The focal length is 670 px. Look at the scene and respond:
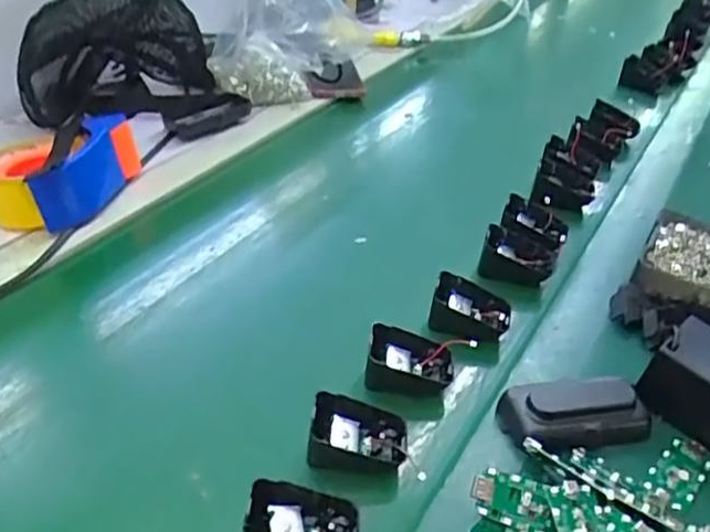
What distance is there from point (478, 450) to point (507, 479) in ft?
0.179

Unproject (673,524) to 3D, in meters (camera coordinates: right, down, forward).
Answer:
(0.197, 0.161, 0.411)

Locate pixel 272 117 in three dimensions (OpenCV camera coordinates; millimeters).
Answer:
(-116, -208, 937)

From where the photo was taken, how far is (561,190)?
726mm

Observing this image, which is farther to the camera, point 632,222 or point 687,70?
point 687,70

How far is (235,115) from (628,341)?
0.555 metres

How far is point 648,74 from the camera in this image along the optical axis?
42.50 inches

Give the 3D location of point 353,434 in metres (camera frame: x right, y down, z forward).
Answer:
(-0.001, 0.116, 0.459)

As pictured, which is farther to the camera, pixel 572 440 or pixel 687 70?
pixel 687 70

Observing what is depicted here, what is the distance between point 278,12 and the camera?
34.08 inches

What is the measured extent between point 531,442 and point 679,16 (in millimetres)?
1206

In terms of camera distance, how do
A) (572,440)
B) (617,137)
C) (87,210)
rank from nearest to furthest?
(572,440), (87,210), (617,137)

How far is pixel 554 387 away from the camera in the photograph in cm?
49.1

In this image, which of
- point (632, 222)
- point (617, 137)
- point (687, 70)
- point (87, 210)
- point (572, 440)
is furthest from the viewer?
point (687, 70)

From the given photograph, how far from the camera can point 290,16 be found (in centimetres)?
86.3

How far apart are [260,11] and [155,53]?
0.508ft

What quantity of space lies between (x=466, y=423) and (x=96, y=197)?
42.5 centimetres

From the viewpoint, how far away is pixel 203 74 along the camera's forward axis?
901mm

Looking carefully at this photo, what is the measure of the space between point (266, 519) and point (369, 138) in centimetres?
104.2

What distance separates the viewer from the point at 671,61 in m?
1.110

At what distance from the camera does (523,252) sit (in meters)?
0.646

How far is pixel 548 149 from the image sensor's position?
758 millimetres

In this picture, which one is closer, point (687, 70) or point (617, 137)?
point (617, 137)
